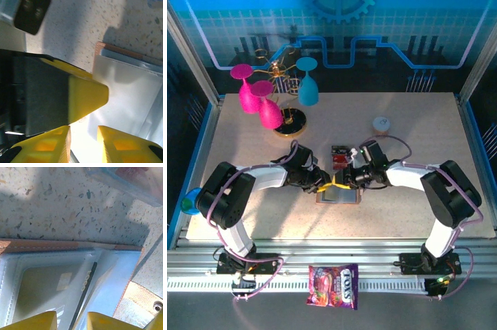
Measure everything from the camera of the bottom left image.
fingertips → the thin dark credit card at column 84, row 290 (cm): 3.1
